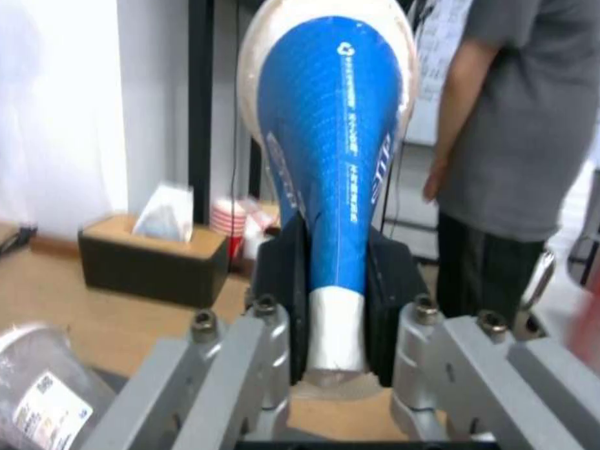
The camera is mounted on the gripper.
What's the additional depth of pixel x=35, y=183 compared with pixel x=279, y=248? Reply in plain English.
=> Measured from the camera, pixel x=35, y=183 sits behind pixel x=279, y=248 by 48 centimeters.
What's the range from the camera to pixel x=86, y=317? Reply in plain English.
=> The camera sees pixel x=86, y=317 at a depth of 49 centimeters.
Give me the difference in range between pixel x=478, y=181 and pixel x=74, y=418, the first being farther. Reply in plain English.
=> The depth of pixel x=478, y=181 exceeds that of pixel x=74, y=418 by 49 centimeters.
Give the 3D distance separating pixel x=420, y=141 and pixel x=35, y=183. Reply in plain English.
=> The 3D distance between pixel x=420, y=141 and pixel x=35, y=183 comes to 209 centimeters.
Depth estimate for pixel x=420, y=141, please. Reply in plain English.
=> The depth of pixel x=420, y=141 is 216 centimeters.
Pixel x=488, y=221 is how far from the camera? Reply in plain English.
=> Judging by eye, pixel x=488, y=221 is 77 centimeters from the camera.
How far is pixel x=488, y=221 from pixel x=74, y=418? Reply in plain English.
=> Between pixel x=488, y=221 and pixel x=74, y=418, the distance is 84 centimeters.
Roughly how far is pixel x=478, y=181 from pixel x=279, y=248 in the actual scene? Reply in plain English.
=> The Euclidean distance from pixel x=478, y=181 to pixel x=279, y=248 measures 81 centimeters.
